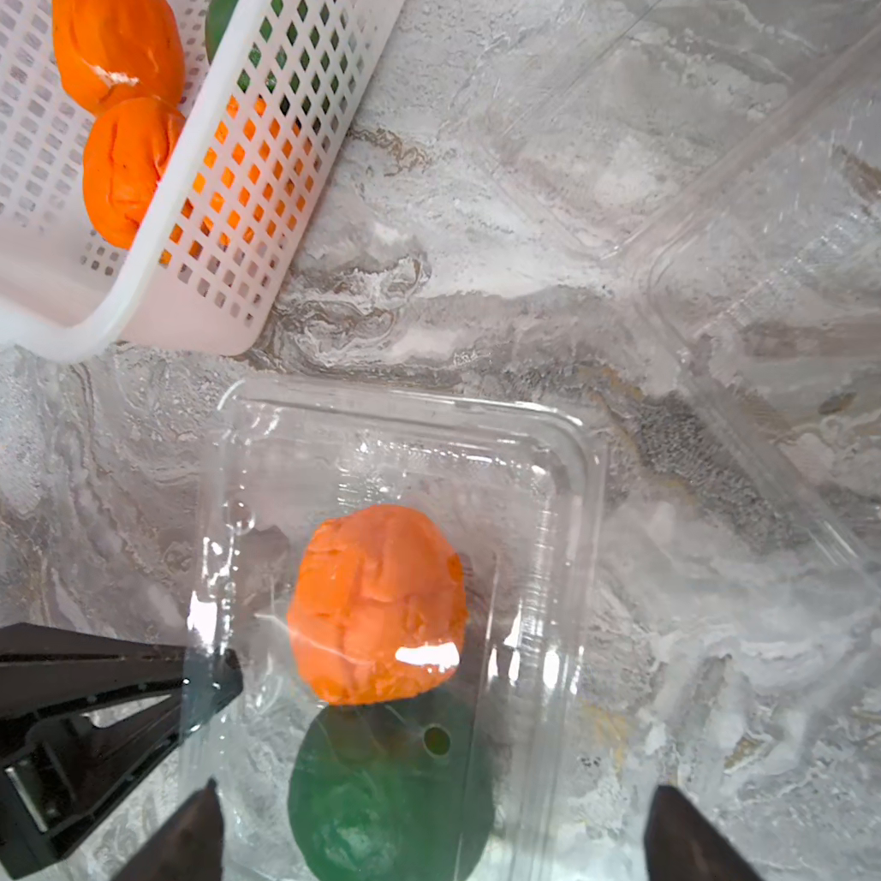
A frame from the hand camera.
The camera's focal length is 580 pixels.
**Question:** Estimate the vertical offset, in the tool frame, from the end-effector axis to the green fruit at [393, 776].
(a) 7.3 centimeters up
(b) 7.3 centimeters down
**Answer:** (b)

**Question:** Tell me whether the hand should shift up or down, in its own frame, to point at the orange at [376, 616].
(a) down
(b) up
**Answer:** (a)

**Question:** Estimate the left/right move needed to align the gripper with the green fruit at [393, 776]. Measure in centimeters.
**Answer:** 1.1 centimeters left

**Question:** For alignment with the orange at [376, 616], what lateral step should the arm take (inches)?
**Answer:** 0.7 inches left

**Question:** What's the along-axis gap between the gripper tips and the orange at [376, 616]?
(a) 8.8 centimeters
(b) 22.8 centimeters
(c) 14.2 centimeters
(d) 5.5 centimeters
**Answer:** (a)

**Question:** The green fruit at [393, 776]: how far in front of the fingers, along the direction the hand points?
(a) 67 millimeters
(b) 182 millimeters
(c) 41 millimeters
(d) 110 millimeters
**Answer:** (a)

